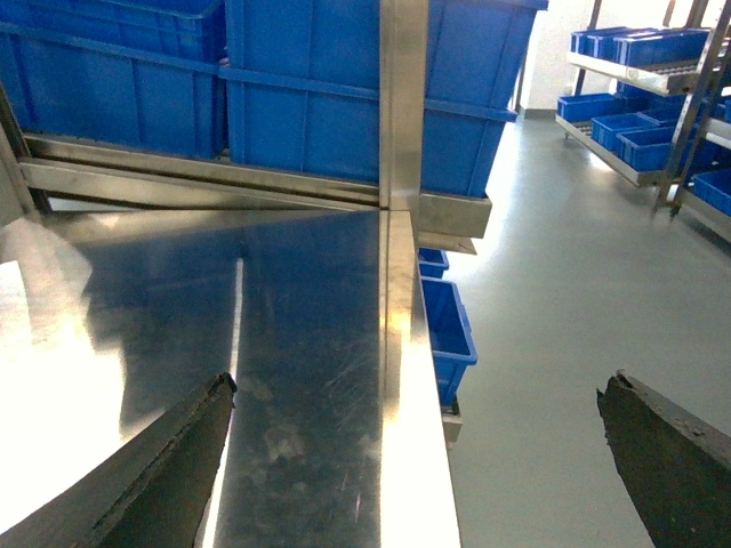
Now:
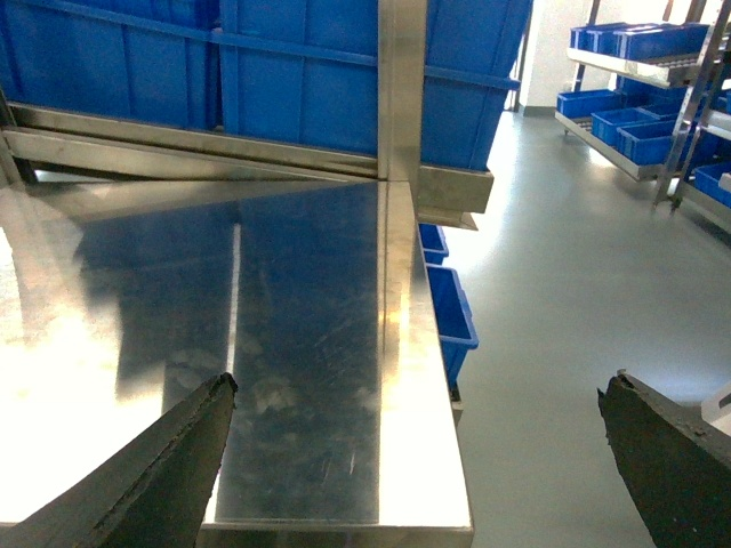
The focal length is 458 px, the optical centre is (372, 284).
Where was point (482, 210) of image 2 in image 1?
[481, 235]
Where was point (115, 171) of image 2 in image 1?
[126, 200]
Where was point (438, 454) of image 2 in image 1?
[434, 504]
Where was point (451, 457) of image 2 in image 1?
[447, 506]
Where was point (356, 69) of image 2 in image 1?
[359, 102]
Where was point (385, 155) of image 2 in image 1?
[386, 185]
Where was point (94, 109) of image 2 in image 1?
[104, 137]
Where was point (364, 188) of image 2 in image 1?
[366, 218]
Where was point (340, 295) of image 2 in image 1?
[344, 336]
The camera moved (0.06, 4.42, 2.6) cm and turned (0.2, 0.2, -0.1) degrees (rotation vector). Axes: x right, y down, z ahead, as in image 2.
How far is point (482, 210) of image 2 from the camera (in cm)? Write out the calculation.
Same point in image 1: (481, 235)
Lens distortion: small
Corrected for the turn = (481, 235) rotated by (-0.2, -0.2, 0.1) degrees = (479, 237)
Parallax in y = 237 - 210 = 27 px
Pixels from centre = 237 - 284 = -47 px
Depth = (focal length · move down - pixels from centre · move ahead) / parallax = (458 · 4.42 - (-47) · 2.6) / 27 = (2024.36 - (-122.2)) / 27 = 2146.56 / 27 = 79.5 cm
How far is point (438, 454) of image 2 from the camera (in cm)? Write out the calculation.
Same point in image 1: (434, 504)
Lens distortion: small
Corrected for the turn = (434, 504) rotated by (-0.2, -0.2, 0.1) degrees = (432, 506)
Parallax in y = 506 - 454 = 52 px
Pixels from centre = 506 - 284 = 222 px
Depth = (focal length · move down - pixels from centre · move ahead) / parallax = (458 · 4.42 - 222 · 2.6) / 52 = (2024.36 - 577.2) / 52 = 1447.16 / 52 = 27.8 cm
